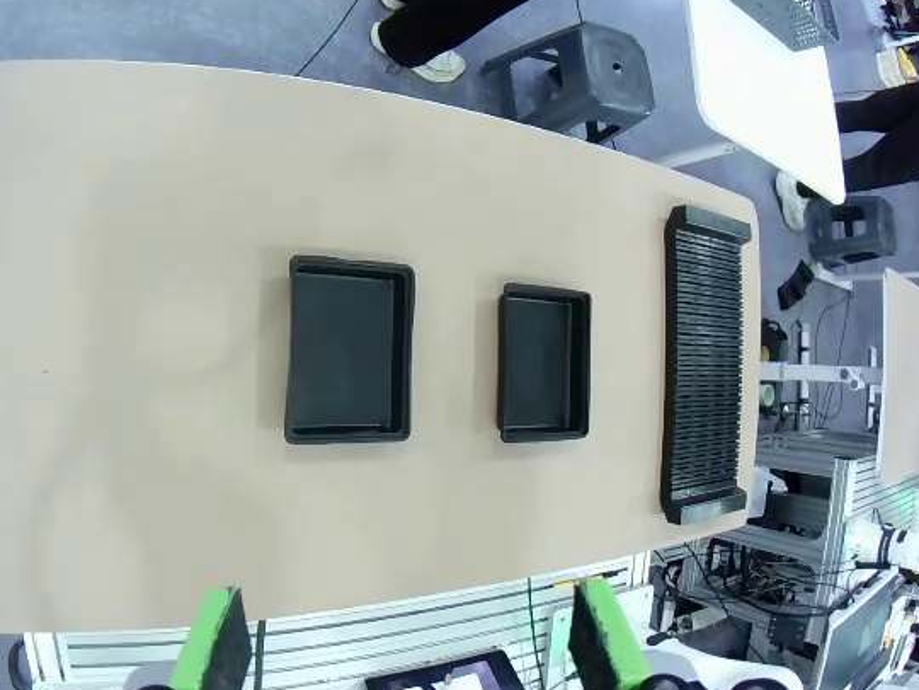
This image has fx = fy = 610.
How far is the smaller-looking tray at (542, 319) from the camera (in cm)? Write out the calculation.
Real span ≈ 18.9 cm
Edge pixels: (543, 440), (545, 287)
Span in the image = √((545 - 543)² + (440 - 287)²) = 153 px
Depth = focal length · real span / span in the image = 610 · 18.9 / 153 = 75.4 cm
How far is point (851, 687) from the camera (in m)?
1.63
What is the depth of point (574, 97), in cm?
143.5
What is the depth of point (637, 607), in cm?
106.3
